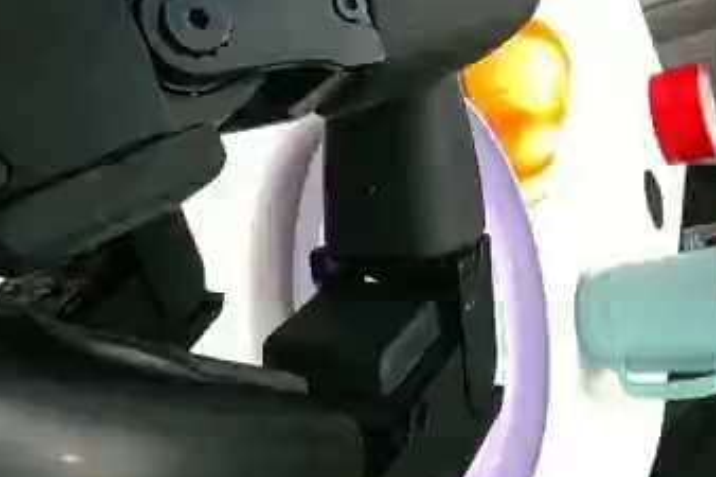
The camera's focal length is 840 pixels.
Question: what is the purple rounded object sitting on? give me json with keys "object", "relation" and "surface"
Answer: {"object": "purple rounded object", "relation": "on", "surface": "white table"}

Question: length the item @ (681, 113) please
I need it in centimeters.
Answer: 9.4 centimetres.

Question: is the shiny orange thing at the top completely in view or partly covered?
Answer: it's partly covered by the black gripper.

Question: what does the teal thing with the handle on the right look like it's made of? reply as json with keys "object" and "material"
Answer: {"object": "teal thing with a handle", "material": "plastic"}

